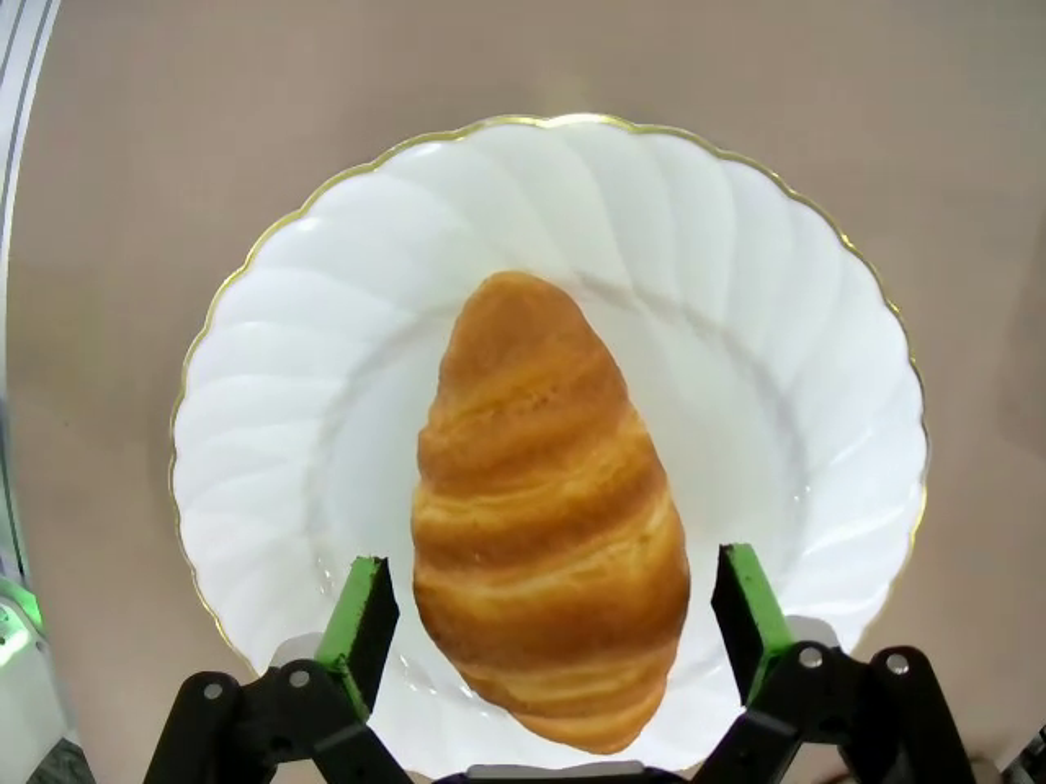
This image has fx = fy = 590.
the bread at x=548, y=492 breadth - 2.4 inches
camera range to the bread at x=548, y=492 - 4.7 inches
